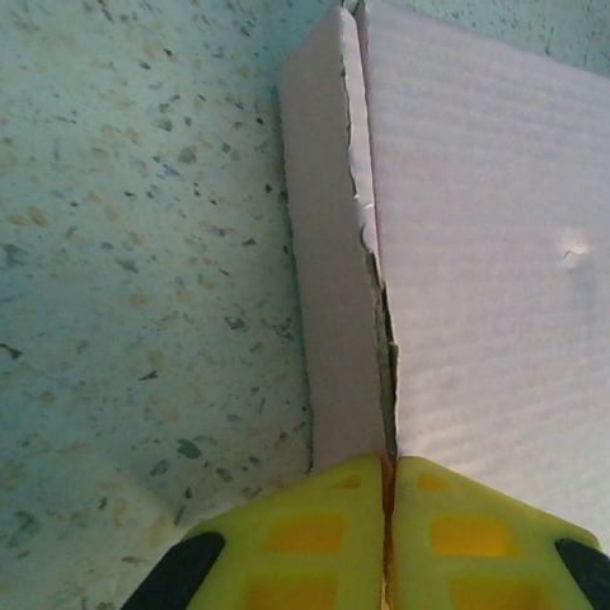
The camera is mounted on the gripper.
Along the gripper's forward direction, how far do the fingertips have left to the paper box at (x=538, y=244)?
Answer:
Measured along the approach axis, the fingertips are short of the paper box at (x=538, y=244) by 4.9 centimetres.
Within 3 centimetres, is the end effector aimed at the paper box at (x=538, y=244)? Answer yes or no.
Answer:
No
